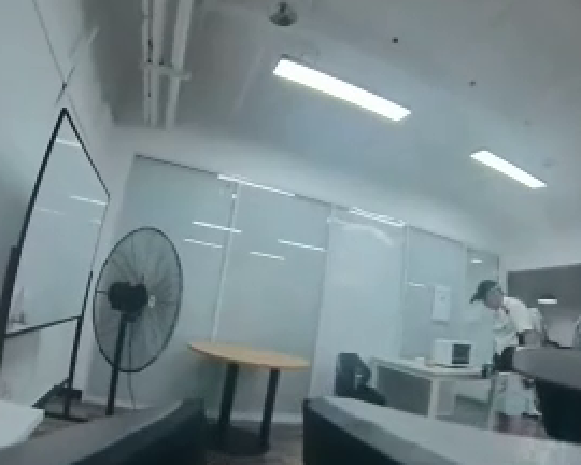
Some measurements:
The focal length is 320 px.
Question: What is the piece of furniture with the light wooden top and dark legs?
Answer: A table.

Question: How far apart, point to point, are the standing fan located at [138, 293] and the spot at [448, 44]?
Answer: About 3.73 metres apart.

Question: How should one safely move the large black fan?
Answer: It should be switched off and unplugged, then held by its stand rather than by the wire guard.

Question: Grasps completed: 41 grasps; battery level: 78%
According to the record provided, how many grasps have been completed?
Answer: The record states that 41 grasps have been completed.

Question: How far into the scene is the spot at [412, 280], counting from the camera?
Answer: It's roughly 4.27 metres from the lens.

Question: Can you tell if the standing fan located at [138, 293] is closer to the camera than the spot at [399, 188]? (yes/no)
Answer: yes

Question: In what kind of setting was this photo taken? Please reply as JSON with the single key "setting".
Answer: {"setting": "indoor office-like room"}

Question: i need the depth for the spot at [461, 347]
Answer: Roughly 3.34 metres.

